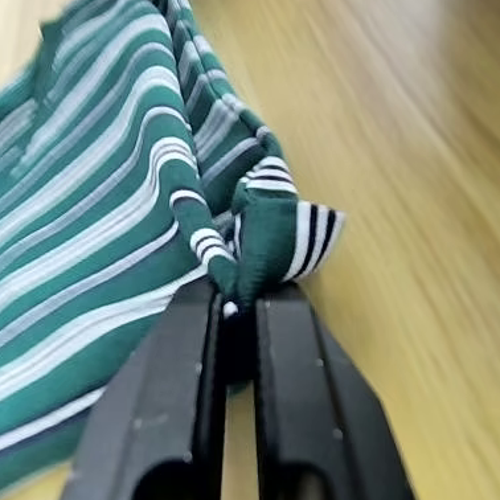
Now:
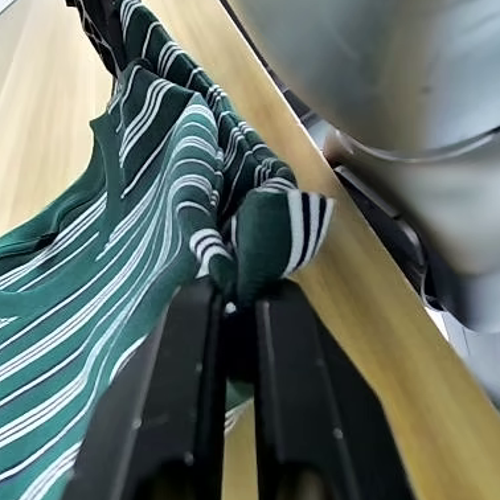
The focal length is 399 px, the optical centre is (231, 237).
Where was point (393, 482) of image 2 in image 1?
on the gripper
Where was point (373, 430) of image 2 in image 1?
on the gripper
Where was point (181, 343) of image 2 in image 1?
on the gripper
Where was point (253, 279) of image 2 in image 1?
on the gripper
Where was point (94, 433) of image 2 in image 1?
on the gripper
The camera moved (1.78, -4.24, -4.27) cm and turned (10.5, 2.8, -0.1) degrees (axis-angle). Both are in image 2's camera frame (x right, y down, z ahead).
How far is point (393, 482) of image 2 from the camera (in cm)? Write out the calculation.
Same point in image 1: it moves with the camera, so can't triangulate
Depth by eye: about 5.1 cm
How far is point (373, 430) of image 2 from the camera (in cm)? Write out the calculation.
Same point in image 1: it moves with the camera, so can't triangulate
Depth by eye: about 5.7 cm
